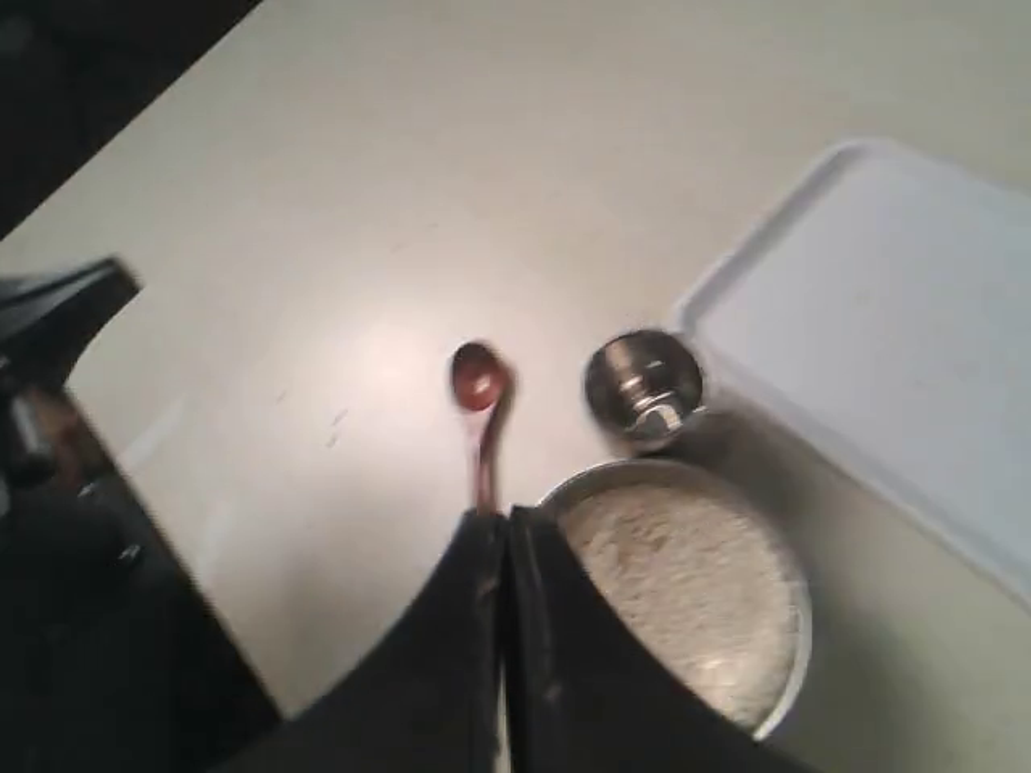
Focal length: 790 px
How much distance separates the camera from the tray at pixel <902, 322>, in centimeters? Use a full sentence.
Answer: The tray at pixel <902, 322> sits 45.4 cm from the camera.
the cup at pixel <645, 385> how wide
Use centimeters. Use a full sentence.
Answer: The cup at pixel <645, 385> has a width of 6.0 cm.
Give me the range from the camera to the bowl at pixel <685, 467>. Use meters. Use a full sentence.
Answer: Relative to the camera, the bowl at pixel <685, 467> sits at a depth of 0.377 m.
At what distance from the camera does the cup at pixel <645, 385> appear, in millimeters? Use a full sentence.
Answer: Seen from the camera, the cup at pixel <645, 385> lies at a depth of 420 mm.
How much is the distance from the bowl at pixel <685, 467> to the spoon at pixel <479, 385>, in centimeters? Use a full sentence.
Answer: The 3D distance between the bowl at pixel <685, 467> and the spoon at pixel <479, 385> comes to 18.0 cm.
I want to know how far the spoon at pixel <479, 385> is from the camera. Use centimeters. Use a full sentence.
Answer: The spoon at pixel <479, 385> lies at roughly 52.1 cm from the camera.
